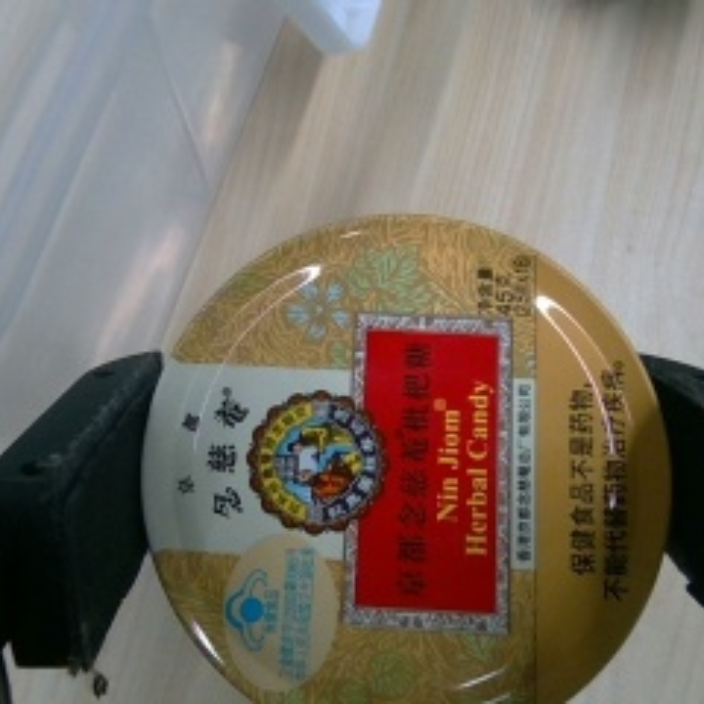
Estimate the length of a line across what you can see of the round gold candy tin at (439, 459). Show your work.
Real size ~ 6.7 cm
Endpoints: (145, 459), (667, 459)
Size in pixels = 667 - 145 = 522 px
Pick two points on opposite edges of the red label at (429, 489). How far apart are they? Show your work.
Real size ~ 3.4 cm
Endpoints: (426, 607), (433, 332)
Size in pixels = sqrt((433 - 426)**2 + (607 - 332)**2) = 275 px
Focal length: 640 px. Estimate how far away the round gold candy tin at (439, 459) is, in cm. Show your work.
Distance from the camera = focal length * real size / size in pixels = 640 * 6.7 / 522 = 8.2 cm
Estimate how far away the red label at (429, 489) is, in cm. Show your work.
Distance from the camera = focal length * real size / size in pixels = 640 * 3.4 / 275 = 7.9 cm
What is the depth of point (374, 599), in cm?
7.9
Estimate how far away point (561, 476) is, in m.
0.079
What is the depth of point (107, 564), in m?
0.075
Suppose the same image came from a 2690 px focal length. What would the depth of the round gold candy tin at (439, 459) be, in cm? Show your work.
Distance from the camera = focal length * real size / size in pixels = 2690 * 6.7 / 522 = 34.5 cm
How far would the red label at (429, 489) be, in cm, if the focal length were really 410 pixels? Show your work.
Distance from the camera = focal length * real size / size in pixels = 410 * 3.4 / 275 = 5.1 cm
